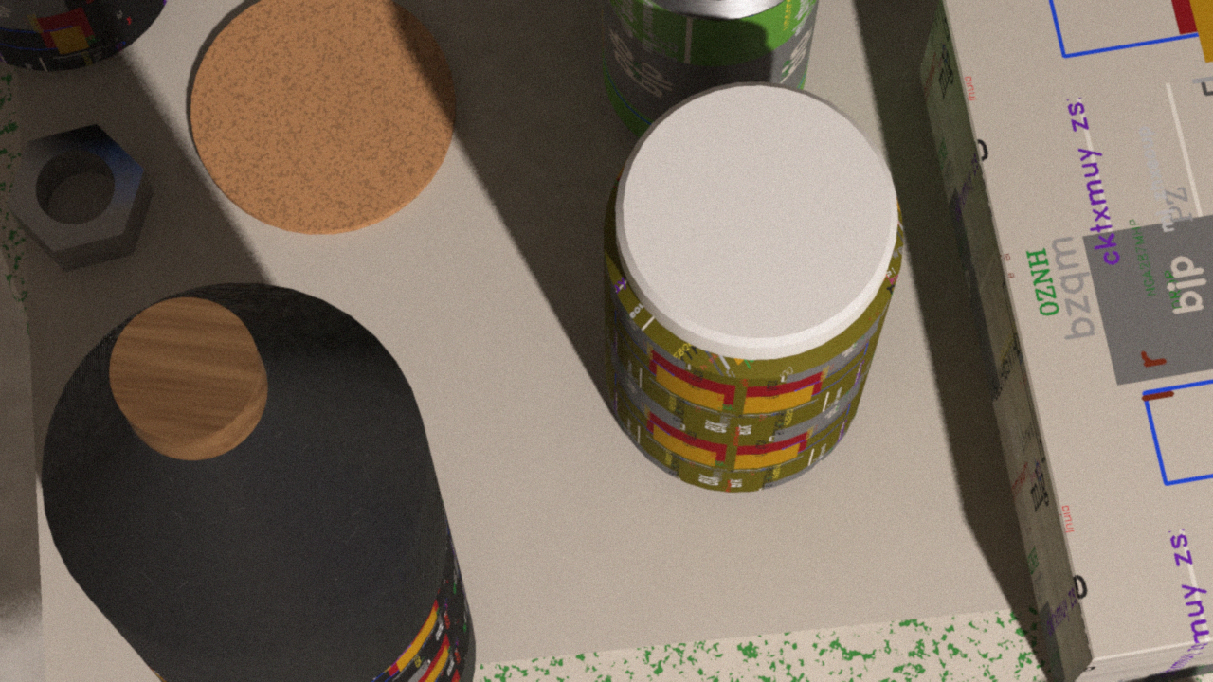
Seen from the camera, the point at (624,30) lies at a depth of 83.6cm.
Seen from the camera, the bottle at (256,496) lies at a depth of 59.4cm.
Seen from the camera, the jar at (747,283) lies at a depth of 73.8cm.
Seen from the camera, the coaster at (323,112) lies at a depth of 91.1cm.
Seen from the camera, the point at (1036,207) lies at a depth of 83.5cm.
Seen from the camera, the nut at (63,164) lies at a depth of 89.8cm.
